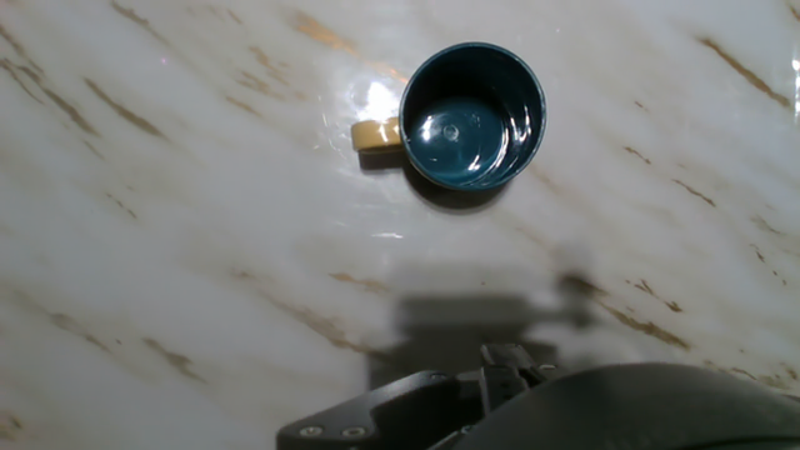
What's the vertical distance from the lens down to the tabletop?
roughly 423 millimetres

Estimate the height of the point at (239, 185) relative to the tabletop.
roughly 0 millimetres

